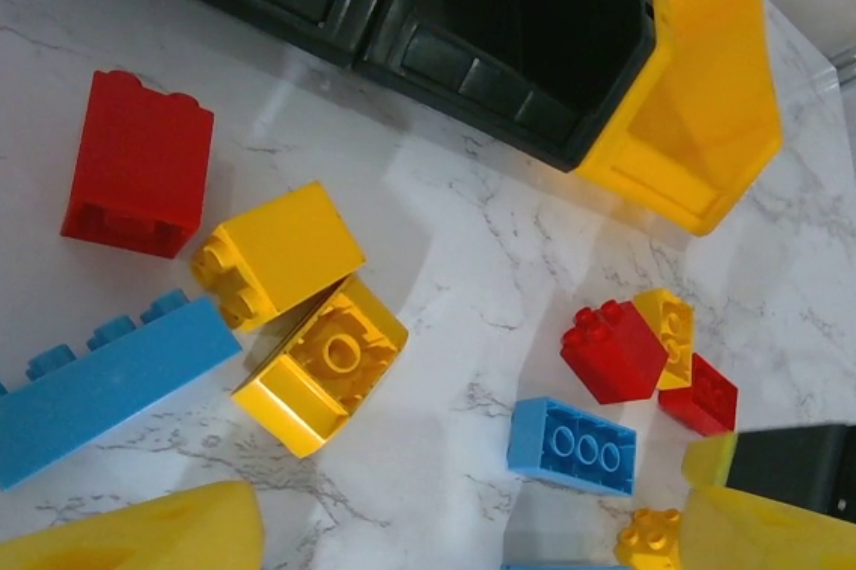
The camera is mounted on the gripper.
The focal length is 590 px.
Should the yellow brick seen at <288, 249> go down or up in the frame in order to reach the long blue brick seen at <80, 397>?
Down.
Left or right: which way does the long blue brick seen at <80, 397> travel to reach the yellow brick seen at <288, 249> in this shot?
Right.
